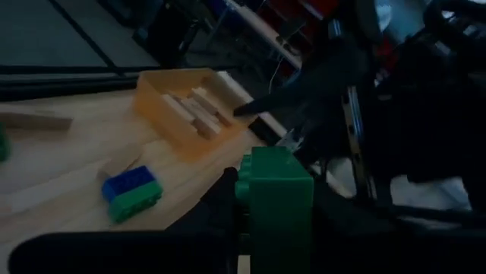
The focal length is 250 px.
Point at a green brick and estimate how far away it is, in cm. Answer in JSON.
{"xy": [139, 199], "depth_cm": 30.8}
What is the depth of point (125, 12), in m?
2.441
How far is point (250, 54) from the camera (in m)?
3.964
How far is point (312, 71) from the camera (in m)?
0.154
